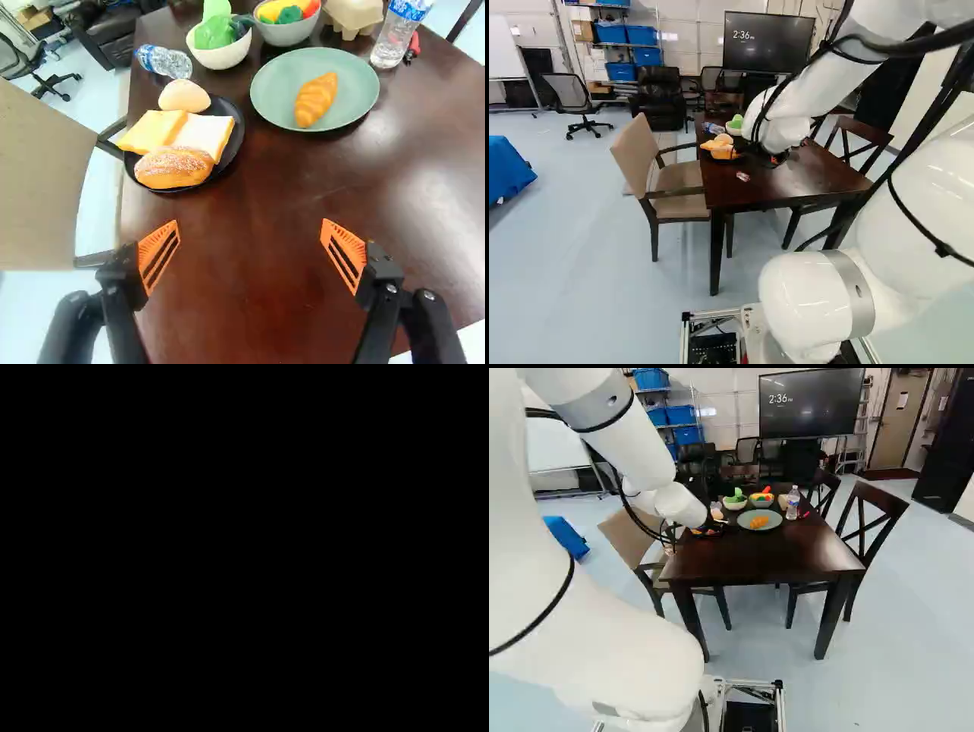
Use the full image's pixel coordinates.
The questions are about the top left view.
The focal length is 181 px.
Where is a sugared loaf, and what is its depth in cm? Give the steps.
Location: (175, 167)
Edges: (135, 171), (212, 163)
Size in pixels = √((212 − 135)² + (171 − 163)²) = 77 px
Real size ≈ 12.3 cm
Depth = focal length × real size ÷ size in pixels = 181 × 12.3 ÷ 77 = 28.9 cm
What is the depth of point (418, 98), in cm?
34.0
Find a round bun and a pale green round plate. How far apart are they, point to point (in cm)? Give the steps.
Round bun: at (185, 96), depth ≈ 37.4 cm
Pale green round plate: at (270, 97), depth ≈ 39.1 cm
Gap in the image plane ≈ 17.9 cm
Depth gap = 39.1 − 37.4 = 1.7 cm
Total distance = √(gap in the image plane² + depth gap²) = √(17.9² + 1.7²) = 18.0 cm
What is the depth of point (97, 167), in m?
1.377
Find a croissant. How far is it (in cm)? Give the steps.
Location: (316, 98)
Edges: (302, 85), (326, 109)
Size in pixels = √((326 − 302)² + (109 − 85)²) = 34 px
Real size ≈ 6.5 cm
Depth = focal length × real size ÷ size in pixels = 181 × 6.5 ÷ 34 = 34.6 cm
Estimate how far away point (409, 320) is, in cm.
10.2
